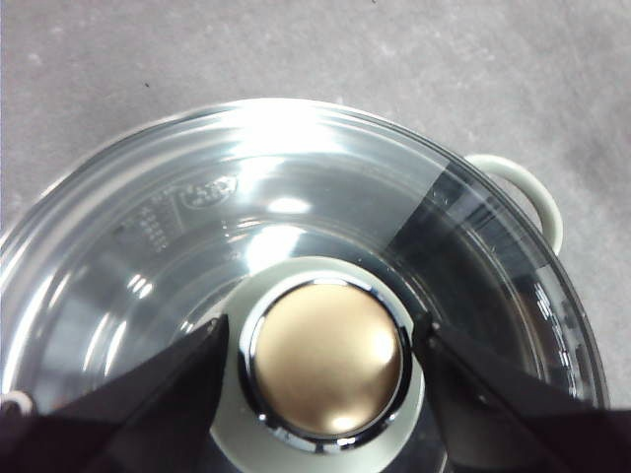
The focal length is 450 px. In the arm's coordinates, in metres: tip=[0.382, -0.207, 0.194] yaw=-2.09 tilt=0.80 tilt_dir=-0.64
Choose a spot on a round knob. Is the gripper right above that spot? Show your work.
Round knob: pixel (327, 349)
Spot straight below the gripper: (322, 327)
Offset right in the image: about 0.000 m
Offset up in the image: about -0.009 m
Image right, in the arm's axes = (cos(yaw), sin(yaw)) = (cos(-2.09), sin(-2.09)) = (-0.496, -0.868)
Image up, in the arm's axes = (-sin(yaw), cos(yaw)) = (0.868, -0.496)
Move = offset right * image right + offset up * image up = 0.000 * (-0.496, -0.868) + (-0.009) * (0.868, -0.496) = (-0.008, 0.004) m
New position = tip + move = (0.382, -0.207) + (-0.008, 0.004) = (0.374, -0.203) m
Length of the move = sqrt((-0.008)^2 + 0.004^2) = 0.009 m
Lined up (within 0.02 m)? 0.009 < 0.02, so yes
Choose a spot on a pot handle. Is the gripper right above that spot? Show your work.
Pot handle: pixel (498, 167)
Spot straight below the gripper: (322, 327)
Offset right in the image: about 0.099 m
Offset up in the image: about 0.099 m
Image right, in the arm's axes = (cos(yaw), sin(yaw)) = (cos(-2.09), sin(-2.09)) = (-0.496, -0.868)
Image up, in the arm's axes = (-sin(yaw), cos(yaw)) = (0.868, -0.496)
Move = offset right * image right + offset up * image up = 0.099 * (-0.496, -0.868) + 0.099 * (0.868, -0.496) = (0.037, -0.135) m
New position = tip + move = (0.382, -0.207) + (0.037, -0.135) = (0.419, -0.342) m
Length of the move = sqrt(0.037^2 + (-0.135)^2) = 0.140 m
Lined up (within 0.02 m)? 0.140 >= 0.02, so no
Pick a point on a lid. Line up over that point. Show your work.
Lid: pixel (218, 194)
Spot straight below the gripper: (322, 327)
Offset right in the image: about -0.043 m
Offset up in the image: about 0.077 m
Image right, in the arm's axes = (cos(yaw), sin(yaw)) = (cos(-2.09), sin(-2.09)) = (-0.496, -0.868)
Image up, in the arm's axes = (-sin(yaw), cos(yaw)) = (0.868, -0.496)
Move = offset right * image right + offset up * image up = -0.043 * (-0.496, -0.868) + 0.077 * (0.868, -0.496) = (0.088, -0.001) m
New position = tip + move = (0.382, -0.207) + (0.088, -0.001) = (0.470, -0.208) m
Length of the move = sqrt(0.088^2 + (-0.001)^2) = 0.088 m
Lined up before moving (within 0.02 m)? 0.088 >= 0.02, so no
